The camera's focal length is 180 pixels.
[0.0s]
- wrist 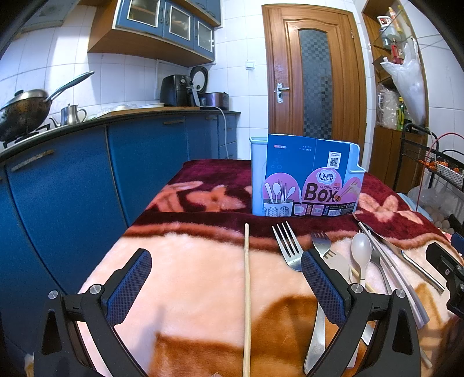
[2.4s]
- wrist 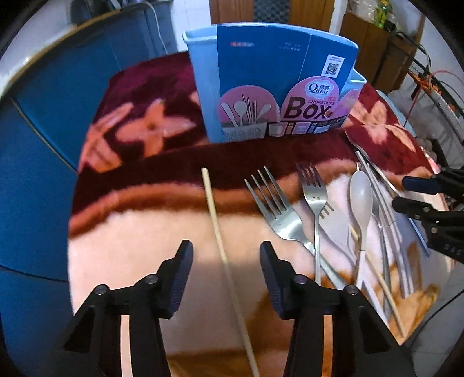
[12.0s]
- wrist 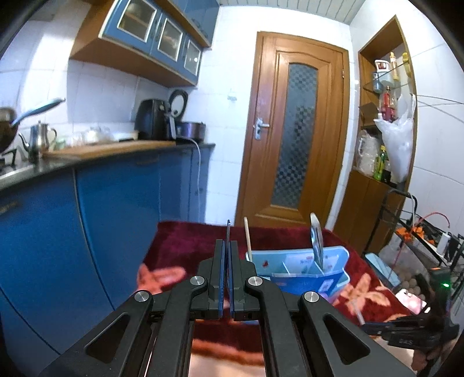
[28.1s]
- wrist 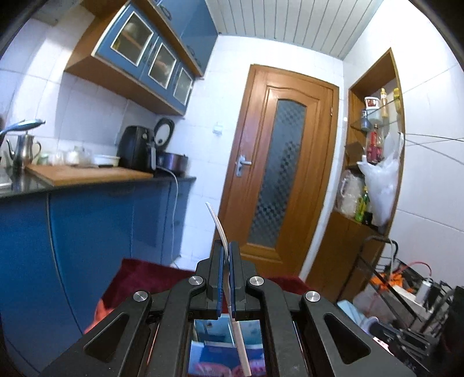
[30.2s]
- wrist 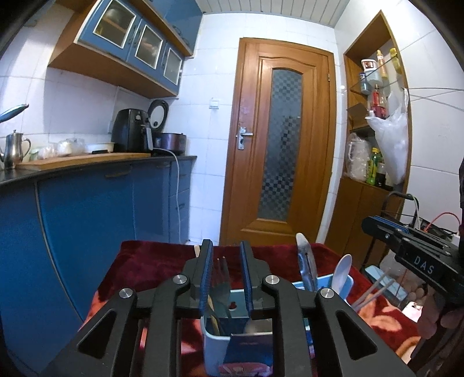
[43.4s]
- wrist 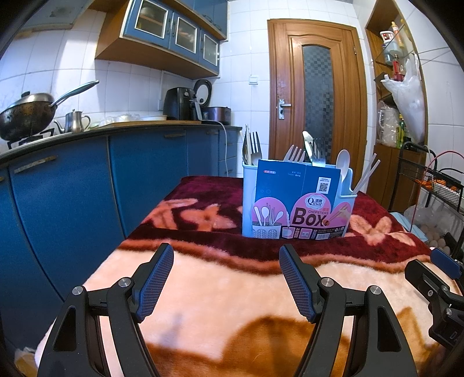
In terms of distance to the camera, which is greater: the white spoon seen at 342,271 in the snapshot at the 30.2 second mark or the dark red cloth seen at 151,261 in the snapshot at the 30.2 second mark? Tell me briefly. The dark red cloth is further away.
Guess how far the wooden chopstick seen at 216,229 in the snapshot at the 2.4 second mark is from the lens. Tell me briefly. Roughly 5.5 in from the viewpoint.
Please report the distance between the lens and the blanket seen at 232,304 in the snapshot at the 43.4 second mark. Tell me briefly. About 6.1 in.
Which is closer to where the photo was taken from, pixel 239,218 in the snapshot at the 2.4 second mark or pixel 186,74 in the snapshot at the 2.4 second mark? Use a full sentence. Pixel 239,218 in the snapshot at the 2.4 second mark is the nearer one.
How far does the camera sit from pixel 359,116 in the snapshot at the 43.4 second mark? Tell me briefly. Around 42.2 in.
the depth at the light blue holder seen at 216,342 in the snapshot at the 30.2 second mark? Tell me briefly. 4.3 in or so.
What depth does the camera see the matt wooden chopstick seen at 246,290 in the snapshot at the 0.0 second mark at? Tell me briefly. About 5.7 in from the camera.
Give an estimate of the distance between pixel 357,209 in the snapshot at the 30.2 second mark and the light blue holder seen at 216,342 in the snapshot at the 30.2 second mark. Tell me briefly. The distance is about 44.1 in.
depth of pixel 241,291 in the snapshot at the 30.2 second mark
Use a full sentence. Pixel 241,291 in the snapshot at the 30.2 second mark sits about 6.8 in away.
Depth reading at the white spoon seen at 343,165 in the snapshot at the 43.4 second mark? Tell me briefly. 10.4 in or so.
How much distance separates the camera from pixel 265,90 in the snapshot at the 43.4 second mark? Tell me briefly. Roughly 52.7 in.
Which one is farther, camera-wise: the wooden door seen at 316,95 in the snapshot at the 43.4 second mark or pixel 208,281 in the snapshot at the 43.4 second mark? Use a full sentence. The wooden door seen at 316,95 in the snapshot at the 43.4 second mark lies farther out.
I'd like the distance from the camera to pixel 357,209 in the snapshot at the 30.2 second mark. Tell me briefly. Close to 35.1 in.
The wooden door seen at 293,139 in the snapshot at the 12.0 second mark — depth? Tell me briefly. Approximately 53.1 in.
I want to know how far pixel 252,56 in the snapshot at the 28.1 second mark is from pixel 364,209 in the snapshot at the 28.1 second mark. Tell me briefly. Estimated: 63.8 in.
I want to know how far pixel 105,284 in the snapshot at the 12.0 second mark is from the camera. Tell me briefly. Approximately 21.1 in.
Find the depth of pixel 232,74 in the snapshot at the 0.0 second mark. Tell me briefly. Roughly 52.9 in.
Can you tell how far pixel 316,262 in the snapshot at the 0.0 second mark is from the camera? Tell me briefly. Roughly 3.5 in from the viewpoint.
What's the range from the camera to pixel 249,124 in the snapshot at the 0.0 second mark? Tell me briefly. Roughly 59.3 in from the viewpoint.
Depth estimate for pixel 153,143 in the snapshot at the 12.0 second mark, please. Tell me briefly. Its depth is about 29.6 in.
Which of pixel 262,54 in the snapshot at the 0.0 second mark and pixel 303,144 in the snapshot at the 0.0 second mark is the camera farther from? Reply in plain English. Pixel 262,54 in the snapshot at the 0.0 second mark, I'd say.
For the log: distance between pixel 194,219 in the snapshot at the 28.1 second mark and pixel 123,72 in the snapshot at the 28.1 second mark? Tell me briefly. Roughly 51.0 in.
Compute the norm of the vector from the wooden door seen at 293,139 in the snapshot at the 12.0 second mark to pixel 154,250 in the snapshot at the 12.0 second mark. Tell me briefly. Just about 52.8 in.
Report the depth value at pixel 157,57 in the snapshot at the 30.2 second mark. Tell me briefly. 34.6 in from the camera.
